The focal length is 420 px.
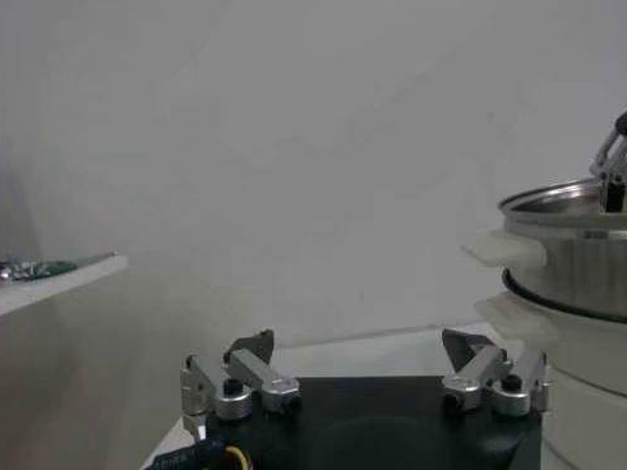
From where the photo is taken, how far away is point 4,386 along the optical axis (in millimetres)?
885

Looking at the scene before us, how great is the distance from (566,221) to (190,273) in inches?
24.87

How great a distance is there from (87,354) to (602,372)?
0.860m

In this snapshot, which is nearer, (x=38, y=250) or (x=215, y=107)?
(x=215, y=107)

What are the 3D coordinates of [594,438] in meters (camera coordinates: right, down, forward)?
(0.208, 0.151, 0.297)

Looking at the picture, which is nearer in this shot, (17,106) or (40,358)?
(17,106)

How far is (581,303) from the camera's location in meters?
0.286

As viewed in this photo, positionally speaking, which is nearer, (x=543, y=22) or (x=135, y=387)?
(x=543, y=22)

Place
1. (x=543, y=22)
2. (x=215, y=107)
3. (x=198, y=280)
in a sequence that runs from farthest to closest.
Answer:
(x=198, y=280)
(x=215, y=107)
(x=543, y=22)

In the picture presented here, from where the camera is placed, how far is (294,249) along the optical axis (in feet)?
2.381

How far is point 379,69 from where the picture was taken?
656mm

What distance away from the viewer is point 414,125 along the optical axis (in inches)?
25.90

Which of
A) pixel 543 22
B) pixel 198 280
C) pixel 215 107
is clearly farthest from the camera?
pixel 198 280

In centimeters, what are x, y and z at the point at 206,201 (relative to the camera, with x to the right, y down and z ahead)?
(-18.5, -5.8, 74.2)

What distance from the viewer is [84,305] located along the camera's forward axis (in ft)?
2.692

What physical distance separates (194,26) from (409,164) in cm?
41.6

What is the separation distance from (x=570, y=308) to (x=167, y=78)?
2.246 ft

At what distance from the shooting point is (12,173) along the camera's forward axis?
80.5 centimetres

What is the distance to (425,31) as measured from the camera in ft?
2.083

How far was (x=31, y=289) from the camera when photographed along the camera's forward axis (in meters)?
0.494

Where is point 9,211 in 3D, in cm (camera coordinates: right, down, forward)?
(-57.4, -4.4, 81.9)

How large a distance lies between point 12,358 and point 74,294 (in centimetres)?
21.1

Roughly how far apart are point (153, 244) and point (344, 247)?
0.346 metres
